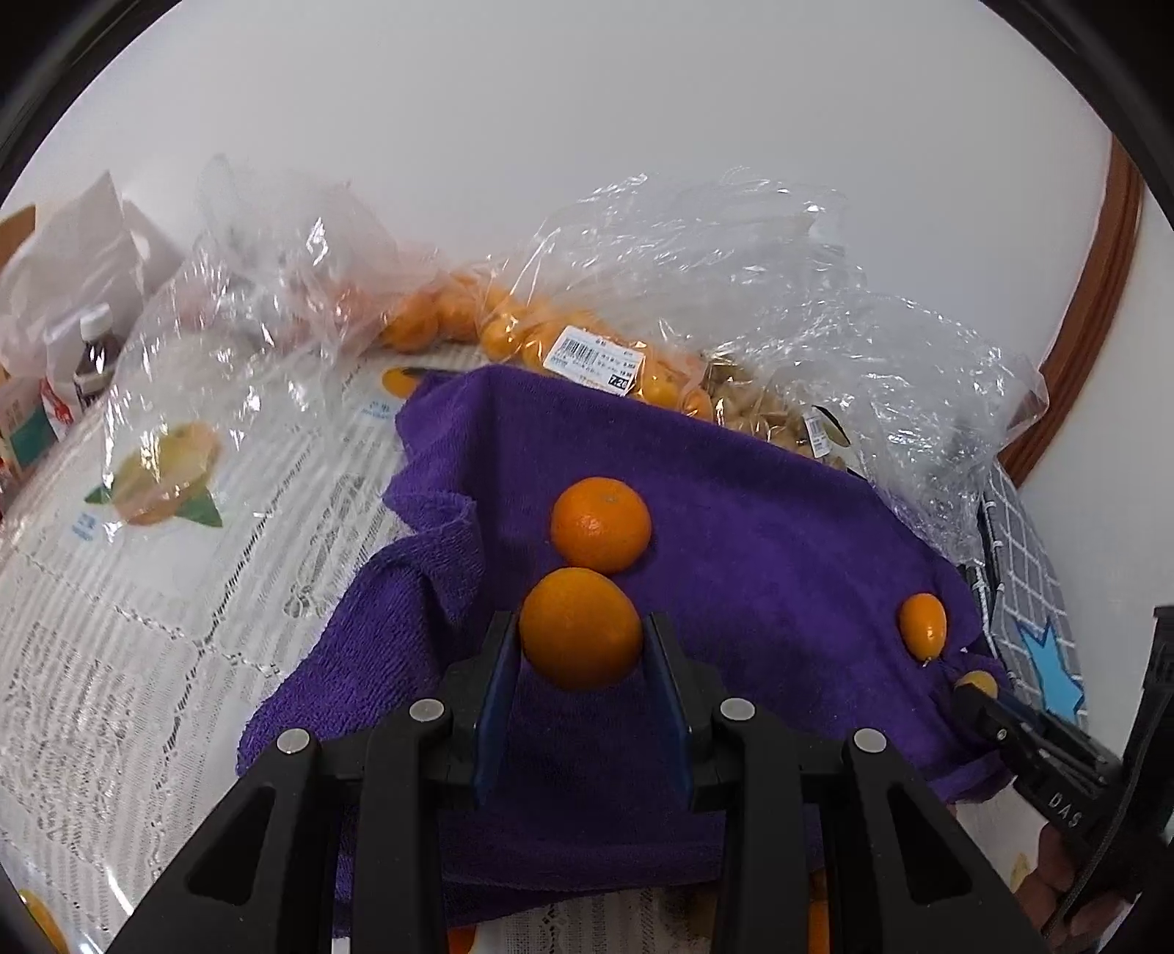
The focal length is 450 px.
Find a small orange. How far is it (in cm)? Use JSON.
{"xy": [580, 634], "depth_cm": 10.9}
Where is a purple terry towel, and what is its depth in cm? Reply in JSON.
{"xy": [776, 561], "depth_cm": 22.8}
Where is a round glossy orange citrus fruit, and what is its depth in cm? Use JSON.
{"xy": [923, 614], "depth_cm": 20.1}
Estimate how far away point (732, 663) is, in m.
0.170
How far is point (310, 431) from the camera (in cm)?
19.4
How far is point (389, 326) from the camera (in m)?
0.245
